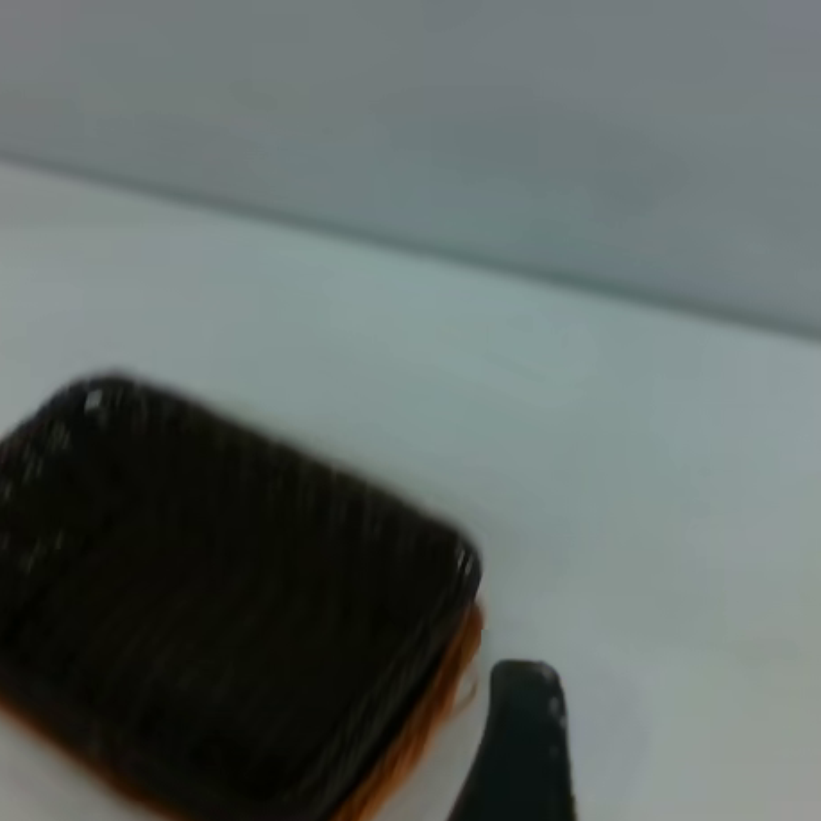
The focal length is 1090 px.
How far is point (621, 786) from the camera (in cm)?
62.8
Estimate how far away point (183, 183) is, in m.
0.96
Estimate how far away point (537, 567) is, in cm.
71.8
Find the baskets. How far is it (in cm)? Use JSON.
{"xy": [176, 610], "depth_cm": 69.1}
